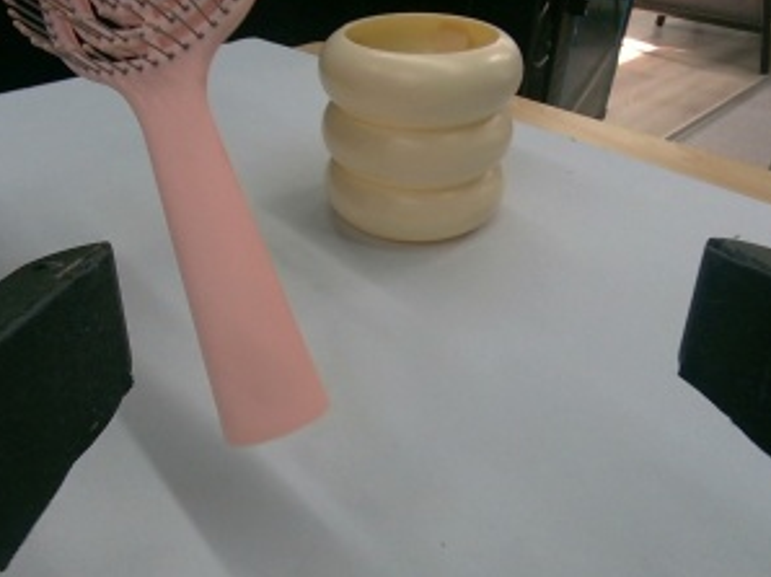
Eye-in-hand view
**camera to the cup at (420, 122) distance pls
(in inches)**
Estimated at 10.3 in.

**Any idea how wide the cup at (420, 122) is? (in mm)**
96 mm wide.

